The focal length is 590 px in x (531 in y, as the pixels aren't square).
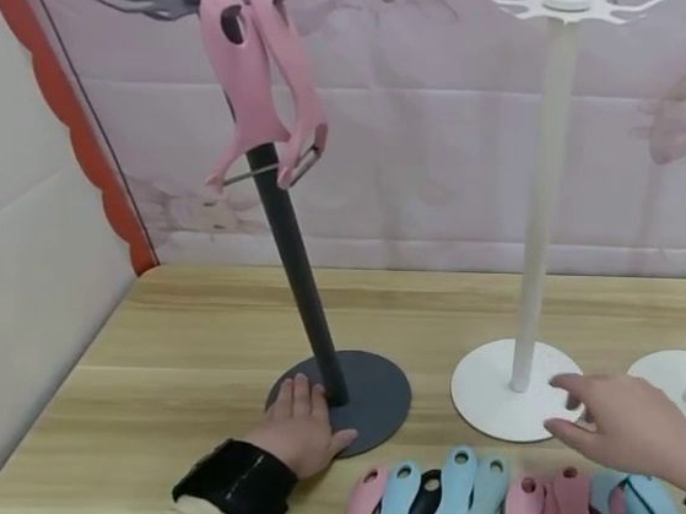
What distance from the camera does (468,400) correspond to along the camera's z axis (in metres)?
0.562

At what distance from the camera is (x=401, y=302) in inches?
27.60

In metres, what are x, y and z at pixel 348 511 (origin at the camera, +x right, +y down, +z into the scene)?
(0.003, 0.227, 0.477)

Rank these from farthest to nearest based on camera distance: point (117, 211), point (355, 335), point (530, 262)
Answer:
1. point (117, 211)
2. point (355, 335)
3. point (530, 262)

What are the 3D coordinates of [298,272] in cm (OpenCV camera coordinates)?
(-3.3, 1.3, 47.5)

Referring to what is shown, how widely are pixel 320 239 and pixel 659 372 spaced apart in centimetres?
42.4

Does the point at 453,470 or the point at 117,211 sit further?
the point at 117,211

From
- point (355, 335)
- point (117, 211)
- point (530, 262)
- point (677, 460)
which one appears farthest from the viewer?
point (117, 211)

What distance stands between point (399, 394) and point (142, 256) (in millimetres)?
387

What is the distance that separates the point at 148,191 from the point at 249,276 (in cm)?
14.8

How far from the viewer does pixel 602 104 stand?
0.578m

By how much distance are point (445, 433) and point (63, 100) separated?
0.512m

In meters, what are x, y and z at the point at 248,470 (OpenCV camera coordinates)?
(-0.064, 0.163, 0.424)

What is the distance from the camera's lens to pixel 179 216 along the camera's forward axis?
30.27 inches

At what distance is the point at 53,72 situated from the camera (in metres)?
0.652

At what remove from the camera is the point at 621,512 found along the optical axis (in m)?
0.434

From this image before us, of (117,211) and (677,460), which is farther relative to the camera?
(117,211)

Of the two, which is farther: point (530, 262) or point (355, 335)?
point (355, 335)

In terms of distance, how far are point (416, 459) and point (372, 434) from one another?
0.174 ft

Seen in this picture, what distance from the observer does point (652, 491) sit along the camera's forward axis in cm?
44.2

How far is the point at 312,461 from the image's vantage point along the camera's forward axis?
478mm

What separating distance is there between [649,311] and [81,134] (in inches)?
25.81

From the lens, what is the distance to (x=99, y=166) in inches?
28.30
